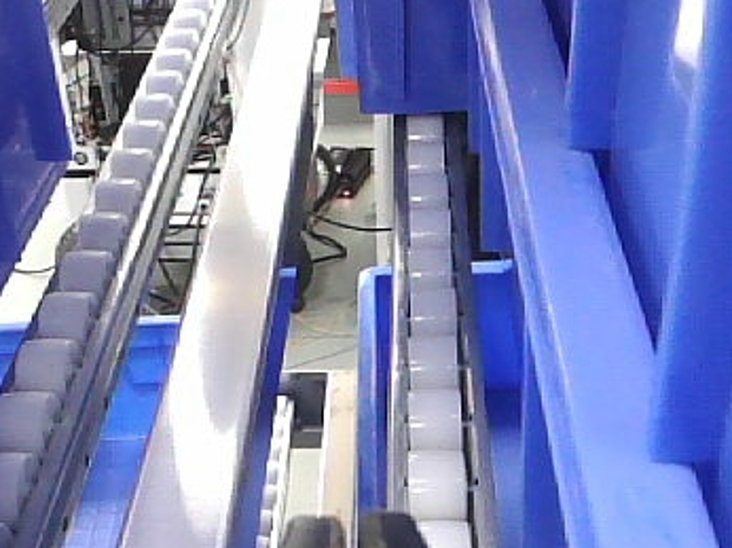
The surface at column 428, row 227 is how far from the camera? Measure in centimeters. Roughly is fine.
56 cm
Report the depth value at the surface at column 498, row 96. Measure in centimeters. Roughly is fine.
31 cm
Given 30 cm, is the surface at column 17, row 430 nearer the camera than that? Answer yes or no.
no
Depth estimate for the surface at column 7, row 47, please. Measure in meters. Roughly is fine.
0.51 m
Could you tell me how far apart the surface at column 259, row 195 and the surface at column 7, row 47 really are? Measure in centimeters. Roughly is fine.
14 cm
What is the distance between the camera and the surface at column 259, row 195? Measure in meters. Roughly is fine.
0.54 m
